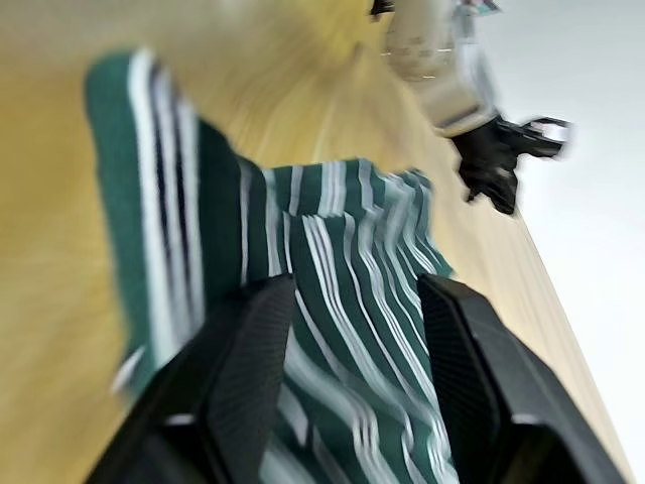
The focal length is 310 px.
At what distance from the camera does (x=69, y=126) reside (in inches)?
4.10

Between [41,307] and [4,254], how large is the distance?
1.7cm

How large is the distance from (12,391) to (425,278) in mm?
114

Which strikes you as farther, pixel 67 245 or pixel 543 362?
pixel 67 245

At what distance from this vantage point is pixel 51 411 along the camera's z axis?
80 millimetres

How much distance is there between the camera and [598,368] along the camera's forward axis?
0.59 meters

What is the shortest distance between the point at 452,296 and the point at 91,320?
10.4 centimetres

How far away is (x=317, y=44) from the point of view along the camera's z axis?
272mm

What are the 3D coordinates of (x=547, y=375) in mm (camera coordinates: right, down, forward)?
(42, 22, 58)

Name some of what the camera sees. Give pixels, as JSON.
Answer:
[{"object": "striped T-shirt", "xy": [333, 252]}]

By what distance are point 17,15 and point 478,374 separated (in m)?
0.18

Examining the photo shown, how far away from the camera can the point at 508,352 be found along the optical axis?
0.06 metres

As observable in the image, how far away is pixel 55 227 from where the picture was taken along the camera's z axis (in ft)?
0.31

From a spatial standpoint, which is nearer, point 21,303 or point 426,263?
point 21,303

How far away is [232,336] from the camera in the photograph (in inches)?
2.56

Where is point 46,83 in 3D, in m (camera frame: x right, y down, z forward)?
(-0.095, -0.060, 0.103)

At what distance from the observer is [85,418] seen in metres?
0.09

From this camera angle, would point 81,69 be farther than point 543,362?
Yes
